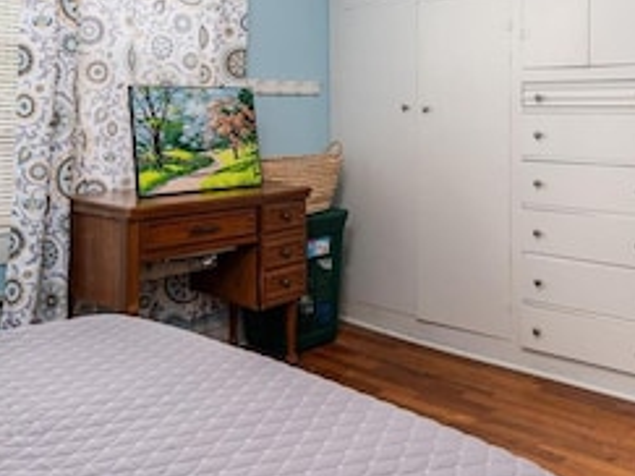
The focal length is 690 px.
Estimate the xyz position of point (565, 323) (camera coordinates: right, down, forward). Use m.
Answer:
(1.10, 0.38, 2.99)

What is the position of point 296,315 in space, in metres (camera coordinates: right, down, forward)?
(-0.06, 0.35, 3.51)

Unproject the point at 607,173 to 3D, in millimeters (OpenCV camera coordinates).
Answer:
(1223, -261, 2740)

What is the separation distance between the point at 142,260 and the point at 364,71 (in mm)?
1577

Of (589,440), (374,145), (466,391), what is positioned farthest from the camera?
(374,145)

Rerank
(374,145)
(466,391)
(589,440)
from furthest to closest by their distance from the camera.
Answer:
(374,145)
(466,391)
(589,440)

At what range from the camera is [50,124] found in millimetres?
2984

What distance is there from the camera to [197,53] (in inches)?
133

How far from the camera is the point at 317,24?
3830 millimetres

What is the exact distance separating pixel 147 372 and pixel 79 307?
5.56 feet

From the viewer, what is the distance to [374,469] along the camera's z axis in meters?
1.15

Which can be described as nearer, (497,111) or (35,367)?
(35,367)

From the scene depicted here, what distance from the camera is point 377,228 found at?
3802 mm

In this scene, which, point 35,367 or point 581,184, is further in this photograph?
point 581,184

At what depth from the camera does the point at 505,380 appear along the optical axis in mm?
3149

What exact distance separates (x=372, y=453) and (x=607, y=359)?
202 centimetres

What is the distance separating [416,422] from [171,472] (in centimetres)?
41

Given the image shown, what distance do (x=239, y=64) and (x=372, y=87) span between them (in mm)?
706

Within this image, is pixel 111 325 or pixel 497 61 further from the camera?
pixel 497 61

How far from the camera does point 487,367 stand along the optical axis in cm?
332

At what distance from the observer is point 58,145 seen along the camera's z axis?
9.97 feet

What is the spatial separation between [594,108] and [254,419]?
2.06 metres

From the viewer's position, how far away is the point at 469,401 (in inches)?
117
